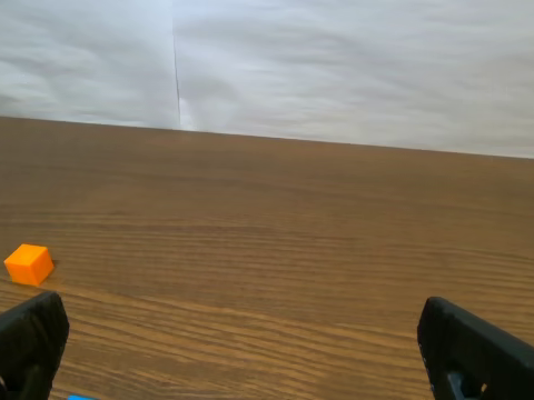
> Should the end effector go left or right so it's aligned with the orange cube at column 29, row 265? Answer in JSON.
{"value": "left"}
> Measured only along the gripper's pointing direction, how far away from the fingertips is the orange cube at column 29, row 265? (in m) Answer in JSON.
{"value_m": 0.187}
